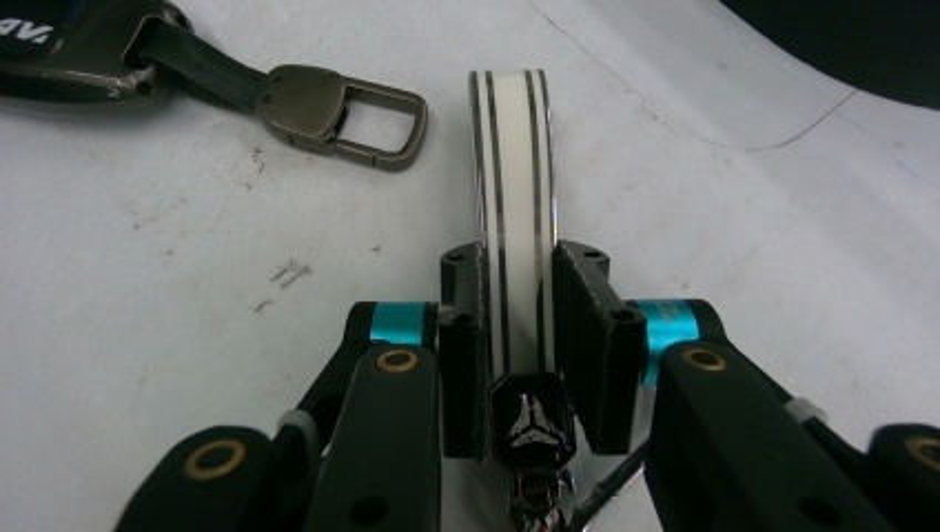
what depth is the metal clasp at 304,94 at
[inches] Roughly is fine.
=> About 5 in.
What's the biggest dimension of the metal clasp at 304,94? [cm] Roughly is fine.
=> Estimated 4 cm.
